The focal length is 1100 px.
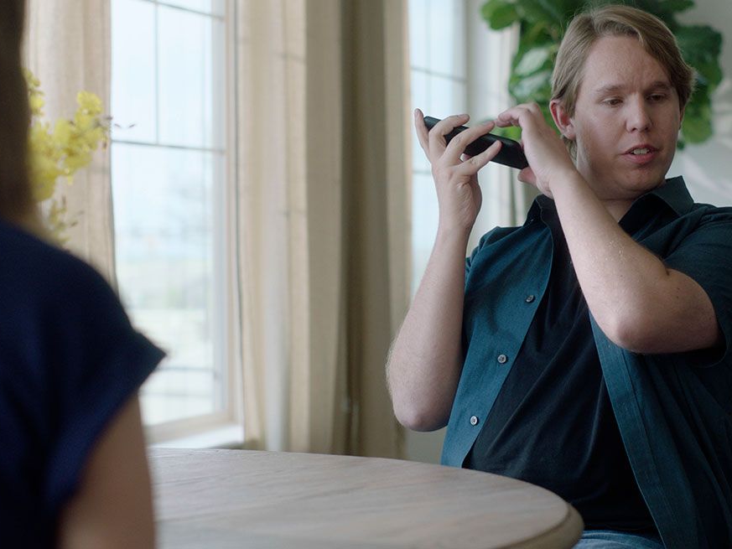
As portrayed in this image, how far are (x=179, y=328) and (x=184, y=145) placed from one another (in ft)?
1.75

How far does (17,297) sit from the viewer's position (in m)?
0.61

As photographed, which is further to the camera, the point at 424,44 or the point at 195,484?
the point at 424,44

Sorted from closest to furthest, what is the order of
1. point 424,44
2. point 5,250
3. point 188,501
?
point 5,250, point 188,501, point 424,44

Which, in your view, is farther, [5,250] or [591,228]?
[591,228]

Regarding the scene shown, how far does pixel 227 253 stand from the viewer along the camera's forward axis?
3.37 metres

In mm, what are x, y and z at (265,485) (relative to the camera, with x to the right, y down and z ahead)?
(-110, 231, 1199)

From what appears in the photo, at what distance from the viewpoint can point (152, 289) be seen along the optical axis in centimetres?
309

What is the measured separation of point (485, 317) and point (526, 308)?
78 millimetres

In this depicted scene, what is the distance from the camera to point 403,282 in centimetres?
398

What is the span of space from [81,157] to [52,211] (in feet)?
0.28

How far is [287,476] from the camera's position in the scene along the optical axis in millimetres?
1254

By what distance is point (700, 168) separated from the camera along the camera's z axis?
559cm

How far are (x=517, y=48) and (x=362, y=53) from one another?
55.4 inches

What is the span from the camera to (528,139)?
1716 millimetres

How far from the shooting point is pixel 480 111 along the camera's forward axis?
201 inches

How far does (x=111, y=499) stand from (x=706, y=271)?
110cm

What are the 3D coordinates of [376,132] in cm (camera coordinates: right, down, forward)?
(4, -49, 378)

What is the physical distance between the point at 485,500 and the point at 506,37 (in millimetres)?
4149

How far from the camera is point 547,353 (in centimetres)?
161

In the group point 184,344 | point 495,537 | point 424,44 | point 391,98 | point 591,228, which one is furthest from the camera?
point 424,44

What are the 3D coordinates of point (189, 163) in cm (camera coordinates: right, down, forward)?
(-52, -32, 322)

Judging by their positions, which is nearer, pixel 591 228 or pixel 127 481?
pixel 127 481
